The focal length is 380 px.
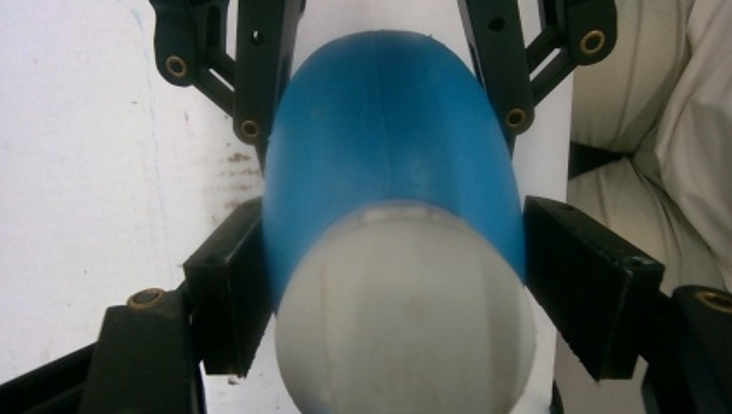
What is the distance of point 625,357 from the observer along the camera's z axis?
3.20 inches

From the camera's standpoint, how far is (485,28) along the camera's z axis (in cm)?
7.1

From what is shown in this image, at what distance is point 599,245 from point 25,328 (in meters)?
0.401

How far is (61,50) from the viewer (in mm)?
264

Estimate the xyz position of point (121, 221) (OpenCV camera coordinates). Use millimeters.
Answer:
(-186, 11, 283)

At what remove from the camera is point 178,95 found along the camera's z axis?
26.7 centimetres

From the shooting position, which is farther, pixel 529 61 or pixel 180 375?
pixel 529 61

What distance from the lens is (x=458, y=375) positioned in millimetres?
41

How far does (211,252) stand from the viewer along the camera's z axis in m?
0.083

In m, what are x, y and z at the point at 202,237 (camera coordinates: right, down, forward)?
(-0.124, 0.023, 0.283)

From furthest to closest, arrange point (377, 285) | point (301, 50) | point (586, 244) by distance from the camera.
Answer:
point (301, 50) → point (586, 244) → point (377, 285)

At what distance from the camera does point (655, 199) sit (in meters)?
0.396

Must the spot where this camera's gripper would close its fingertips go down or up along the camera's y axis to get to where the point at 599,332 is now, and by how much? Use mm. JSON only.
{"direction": "down", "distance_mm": 20}

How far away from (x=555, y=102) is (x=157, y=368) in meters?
0.279

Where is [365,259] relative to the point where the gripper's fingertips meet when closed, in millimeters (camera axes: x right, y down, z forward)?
(-10, -1, -71)

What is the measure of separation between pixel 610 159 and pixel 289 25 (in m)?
0.509

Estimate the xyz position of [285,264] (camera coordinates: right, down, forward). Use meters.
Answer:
(-0.014, 0.010, 0.067)

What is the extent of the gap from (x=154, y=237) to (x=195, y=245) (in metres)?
0.032

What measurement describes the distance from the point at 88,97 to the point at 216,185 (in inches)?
4.35

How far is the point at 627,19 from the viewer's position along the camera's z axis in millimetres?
356

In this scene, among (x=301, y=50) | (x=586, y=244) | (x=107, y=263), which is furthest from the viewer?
(x=107, y=263)

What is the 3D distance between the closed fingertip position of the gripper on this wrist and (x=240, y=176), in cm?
19.3

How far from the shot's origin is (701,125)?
1.095ft

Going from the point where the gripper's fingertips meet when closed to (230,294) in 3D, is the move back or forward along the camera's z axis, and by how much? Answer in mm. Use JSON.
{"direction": "back", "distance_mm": 32}

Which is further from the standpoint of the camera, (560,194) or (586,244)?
(560,194)

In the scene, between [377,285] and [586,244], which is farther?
[586,244]

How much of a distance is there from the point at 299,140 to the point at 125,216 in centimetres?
28.1
